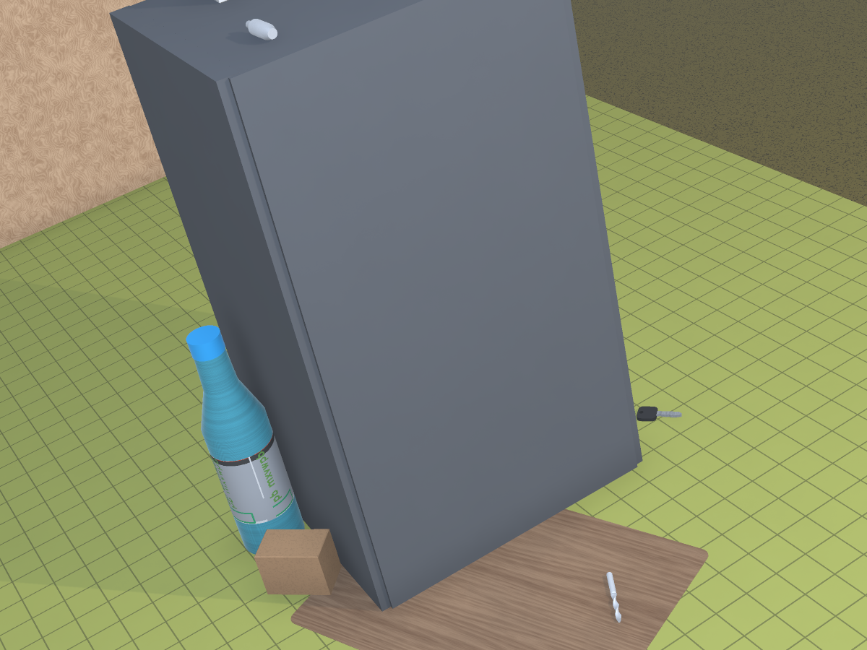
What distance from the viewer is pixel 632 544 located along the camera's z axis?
46.45 inches

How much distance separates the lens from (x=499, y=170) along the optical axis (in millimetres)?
1050

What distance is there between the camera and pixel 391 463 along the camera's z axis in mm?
1110

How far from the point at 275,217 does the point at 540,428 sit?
1.117 ft

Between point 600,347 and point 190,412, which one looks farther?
point 190,412

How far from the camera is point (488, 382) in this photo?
3.704 feet

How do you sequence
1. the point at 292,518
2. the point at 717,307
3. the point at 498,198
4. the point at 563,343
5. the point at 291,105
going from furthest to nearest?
1. the point at 717,307
2. the point at 292,518
3. the point at 563,343
4. the point at 498,198
5. the point at 291,105

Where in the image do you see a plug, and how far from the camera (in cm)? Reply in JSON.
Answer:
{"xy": [261, 29], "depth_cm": 94.8}

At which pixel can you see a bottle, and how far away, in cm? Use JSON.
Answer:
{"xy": [241, 445], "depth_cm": 119.7}

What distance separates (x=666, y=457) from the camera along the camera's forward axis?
1.27 m

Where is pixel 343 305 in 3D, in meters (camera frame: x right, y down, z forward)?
(-0.068, -0.014, 1.025)

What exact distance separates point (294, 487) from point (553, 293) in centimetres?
32.3

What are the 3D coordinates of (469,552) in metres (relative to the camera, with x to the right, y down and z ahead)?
(0.031, 0.200, 1.195)

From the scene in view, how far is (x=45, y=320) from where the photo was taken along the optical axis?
1738mm

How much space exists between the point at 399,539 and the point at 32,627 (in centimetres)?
36.9

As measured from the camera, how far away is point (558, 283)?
1.13m

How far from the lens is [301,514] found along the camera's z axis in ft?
4.24

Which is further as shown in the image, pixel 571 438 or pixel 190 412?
pixel 190 412

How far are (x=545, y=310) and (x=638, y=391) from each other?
0.876ft
